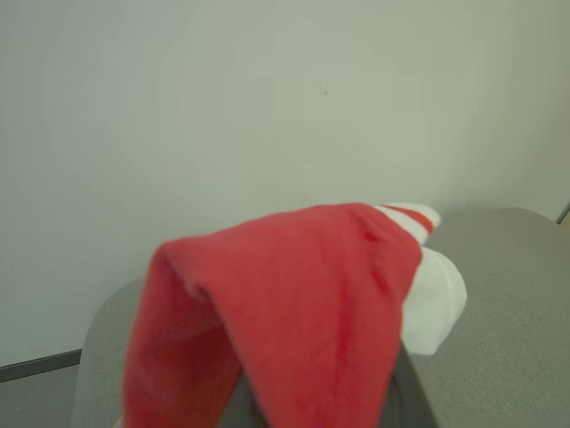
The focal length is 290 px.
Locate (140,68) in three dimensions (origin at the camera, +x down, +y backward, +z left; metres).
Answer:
(-0.172, -0.363, 0.171)

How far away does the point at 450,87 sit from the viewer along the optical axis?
0.478 meters

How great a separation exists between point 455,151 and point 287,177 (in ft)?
1.163

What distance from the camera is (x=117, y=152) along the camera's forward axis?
42.6cm

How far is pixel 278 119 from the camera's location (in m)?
0.448

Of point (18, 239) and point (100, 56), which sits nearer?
point (100, 56)

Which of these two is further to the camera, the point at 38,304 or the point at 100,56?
the point at 38,304

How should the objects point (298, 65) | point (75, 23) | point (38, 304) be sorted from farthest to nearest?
1. point (38, 304)
2. point (298, 65)
3. point (75, 23)

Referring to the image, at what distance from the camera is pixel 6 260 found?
0.495 m

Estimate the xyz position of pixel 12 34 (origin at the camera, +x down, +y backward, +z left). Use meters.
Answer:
(-0.185, -0.313, 0.281)

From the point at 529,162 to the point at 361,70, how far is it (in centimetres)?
54.5

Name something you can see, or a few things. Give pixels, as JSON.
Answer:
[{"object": "clothing", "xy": [290, 286]}]

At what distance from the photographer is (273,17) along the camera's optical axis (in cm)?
35.6

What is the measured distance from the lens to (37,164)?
0.409 meters

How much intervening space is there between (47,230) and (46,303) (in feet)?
0.624

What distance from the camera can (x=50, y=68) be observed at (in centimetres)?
34.2

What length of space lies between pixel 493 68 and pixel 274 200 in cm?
44.5

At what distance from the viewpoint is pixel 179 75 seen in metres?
0.379
